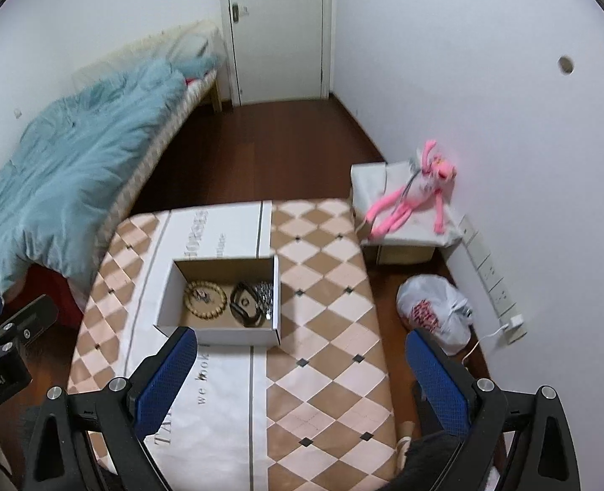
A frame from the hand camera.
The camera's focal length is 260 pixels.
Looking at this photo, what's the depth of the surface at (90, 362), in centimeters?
Somewhere near 32.6 cm.
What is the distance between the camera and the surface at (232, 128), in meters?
Estimated at 1.868 m.
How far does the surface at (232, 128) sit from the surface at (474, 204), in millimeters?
Approximately 1794 mm.
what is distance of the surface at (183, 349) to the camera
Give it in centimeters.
The camera is 9.4 cm from the surface at (183, 349).
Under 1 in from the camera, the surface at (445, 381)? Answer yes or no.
No.
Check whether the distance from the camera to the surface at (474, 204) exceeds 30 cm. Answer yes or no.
Yes.
